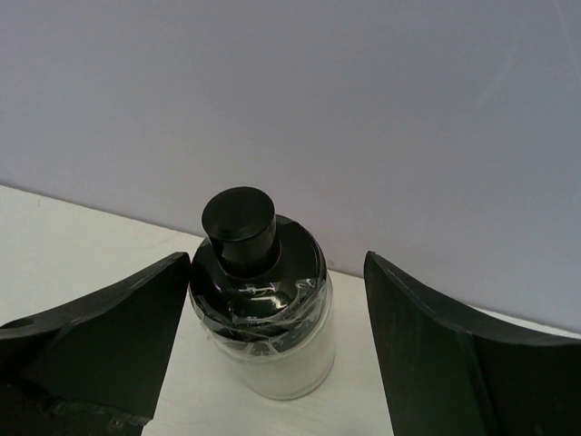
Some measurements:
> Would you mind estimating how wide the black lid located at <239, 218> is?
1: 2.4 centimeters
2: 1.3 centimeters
1
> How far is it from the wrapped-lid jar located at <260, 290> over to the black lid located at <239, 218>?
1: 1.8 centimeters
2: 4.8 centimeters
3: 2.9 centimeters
3
